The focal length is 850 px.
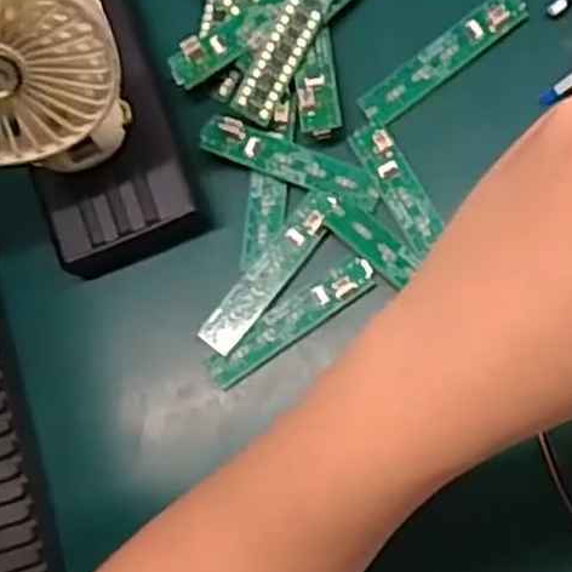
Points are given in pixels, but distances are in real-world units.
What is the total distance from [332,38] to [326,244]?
96 millimetres

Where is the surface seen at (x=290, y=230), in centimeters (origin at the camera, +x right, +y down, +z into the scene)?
(0.3, -2.3, 38.5)

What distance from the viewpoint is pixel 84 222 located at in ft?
1.29

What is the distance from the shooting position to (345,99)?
39.8 centimetres

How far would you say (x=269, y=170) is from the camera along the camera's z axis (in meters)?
0.40

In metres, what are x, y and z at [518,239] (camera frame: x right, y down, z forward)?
(0.050, -0.010, 0.181)

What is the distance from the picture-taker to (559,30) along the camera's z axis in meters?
0.38

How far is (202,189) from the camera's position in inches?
16.09

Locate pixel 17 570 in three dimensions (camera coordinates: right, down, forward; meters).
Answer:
(-0.112, 0.120, 0.360)

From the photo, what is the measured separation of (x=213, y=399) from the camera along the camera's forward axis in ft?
1.25

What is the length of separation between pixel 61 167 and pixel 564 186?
26.3cm

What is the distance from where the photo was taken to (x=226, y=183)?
408 mm

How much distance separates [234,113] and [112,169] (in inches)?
2.32

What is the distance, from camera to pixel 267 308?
1.254 feet

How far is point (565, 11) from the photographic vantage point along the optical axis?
381 millimetres
